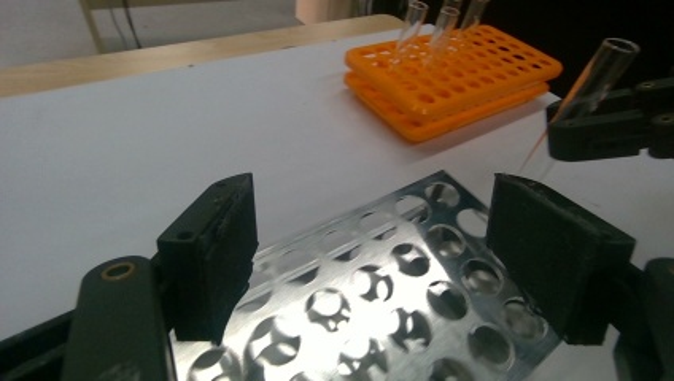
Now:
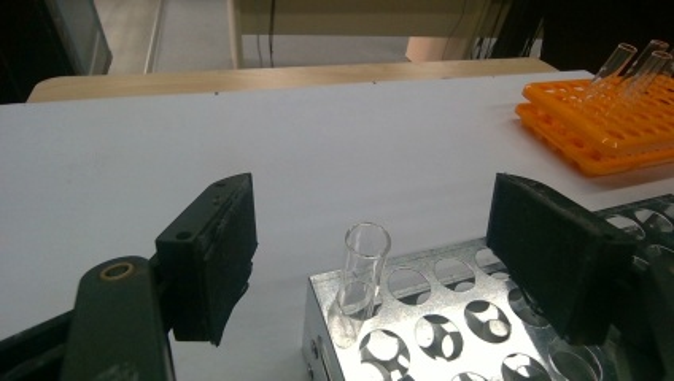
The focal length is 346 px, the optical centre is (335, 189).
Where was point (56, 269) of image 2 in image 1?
out of view
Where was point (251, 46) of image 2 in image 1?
[107, 23]
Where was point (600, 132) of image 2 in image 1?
[410, 98]
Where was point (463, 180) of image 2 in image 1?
[275, 172]
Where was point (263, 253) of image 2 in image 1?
out of view
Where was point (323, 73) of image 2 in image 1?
[137, 59]
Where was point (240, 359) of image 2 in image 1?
out of view
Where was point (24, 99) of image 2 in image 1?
out of view
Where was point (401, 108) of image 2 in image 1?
[218, 94]
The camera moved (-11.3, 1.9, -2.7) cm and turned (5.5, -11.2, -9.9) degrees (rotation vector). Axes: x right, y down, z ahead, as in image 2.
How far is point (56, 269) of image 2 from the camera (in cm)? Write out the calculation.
Same point in image 1: out of view, so can't triangulate
Depth ≈ 21.2 cm
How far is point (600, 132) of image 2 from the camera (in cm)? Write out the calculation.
Same point in image 1: (410, 98)
Lens distortion: small
With the camera's turn undone = (410, 98) rotated by (-5.5, 11.2, 9.9) degrees = (495, 149)
Parallax in x = 495 - 600 = -105 px
Pixels from centre = 495 - 335 = 160 px
Depth = (focal length · move right - pixels from centre · move ahead) / parallax = (346 · (-11.3) - 160 · (-2.7)) / (-105) = (-3909.8 - (-432)) / (-105) = -3477.8 / (-105) = 33.1 cm
